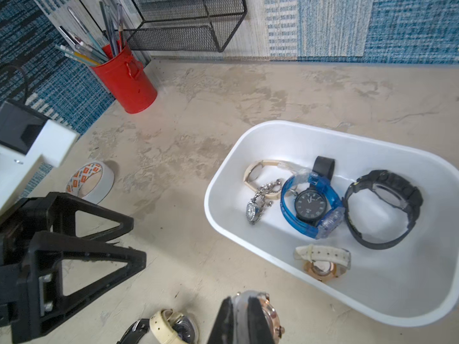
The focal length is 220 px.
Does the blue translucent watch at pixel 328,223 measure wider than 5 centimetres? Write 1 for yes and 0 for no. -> 1
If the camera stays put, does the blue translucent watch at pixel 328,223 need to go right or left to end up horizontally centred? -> Left.
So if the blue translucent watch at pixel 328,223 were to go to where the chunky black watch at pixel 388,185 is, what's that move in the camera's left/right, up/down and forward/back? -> Right 6 centimetres; up 4 centimetres; back 1 centimetre.
